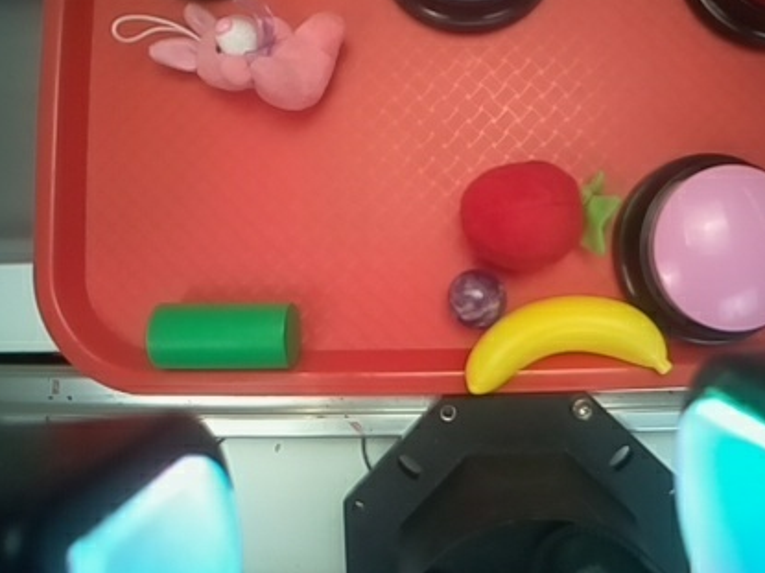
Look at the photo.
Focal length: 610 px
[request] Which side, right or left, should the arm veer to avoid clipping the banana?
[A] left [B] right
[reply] A
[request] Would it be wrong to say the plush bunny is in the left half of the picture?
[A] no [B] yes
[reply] A
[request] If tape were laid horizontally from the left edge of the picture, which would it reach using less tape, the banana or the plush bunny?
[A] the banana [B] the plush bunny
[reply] B
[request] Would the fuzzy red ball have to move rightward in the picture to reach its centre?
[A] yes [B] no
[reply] B
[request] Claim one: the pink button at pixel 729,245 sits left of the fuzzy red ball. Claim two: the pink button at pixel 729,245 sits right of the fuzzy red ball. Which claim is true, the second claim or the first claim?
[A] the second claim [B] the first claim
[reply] A
